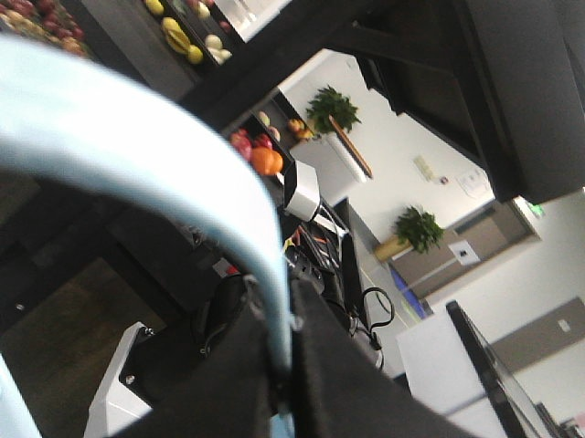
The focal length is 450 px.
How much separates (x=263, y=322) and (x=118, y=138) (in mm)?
47

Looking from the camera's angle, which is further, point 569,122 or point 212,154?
point 569,122

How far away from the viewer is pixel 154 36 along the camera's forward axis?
1.769 meters

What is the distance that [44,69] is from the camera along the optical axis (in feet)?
0.214

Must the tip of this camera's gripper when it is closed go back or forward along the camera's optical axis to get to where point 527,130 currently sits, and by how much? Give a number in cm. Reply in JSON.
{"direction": "forward", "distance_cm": 41.0}

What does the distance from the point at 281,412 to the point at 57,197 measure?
0.853m

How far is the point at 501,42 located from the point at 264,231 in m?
0.511

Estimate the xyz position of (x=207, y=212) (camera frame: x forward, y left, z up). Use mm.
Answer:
(77, 13, -2)

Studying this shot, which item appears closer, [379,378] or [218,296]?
[379,378]

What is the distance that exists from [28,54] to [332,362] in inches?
2.69

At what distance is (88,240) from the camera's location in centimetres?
87.0

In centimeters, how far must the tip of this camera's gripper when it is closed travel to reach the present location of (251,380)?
4.8

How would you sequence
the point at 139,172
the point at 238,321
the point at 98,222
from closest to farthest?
the point at 139,172, the point at 238,321, the point at 98,222

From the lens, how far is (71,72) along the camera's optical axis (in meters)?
0.069

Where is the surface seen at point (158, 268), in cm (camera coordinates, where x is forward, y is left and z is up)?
(82.6, 22.5, -12.3)

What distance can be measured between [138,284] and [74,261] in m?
0.132

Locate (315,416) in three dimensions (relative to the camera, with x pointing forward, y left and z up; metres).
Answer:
(0.065, -0.005, -0.031)

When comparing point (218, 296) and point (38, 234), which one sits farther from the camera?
point (38, 234)

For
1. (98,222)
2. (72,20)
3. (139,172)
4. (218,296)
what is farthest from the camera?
(72,20)

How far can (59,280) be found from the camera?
906mm

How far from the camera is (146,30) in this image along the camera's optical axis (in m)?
1.721

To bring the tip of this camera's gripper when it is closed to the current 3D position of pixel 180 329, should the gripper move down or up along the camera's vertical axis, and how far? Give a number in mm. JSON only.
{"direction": "down", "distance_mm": 123}

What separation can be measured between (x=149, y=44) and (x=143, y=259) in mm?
1085

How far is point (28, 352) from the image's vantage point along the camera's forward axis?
0.978m

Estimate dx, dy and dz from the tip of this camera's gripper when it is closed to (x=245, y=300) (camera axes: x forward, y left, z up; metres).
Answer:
(0.279, 0.033, -0.058)

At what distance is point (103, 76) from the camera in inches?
2.89

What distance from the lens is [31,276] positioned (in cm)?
92.6
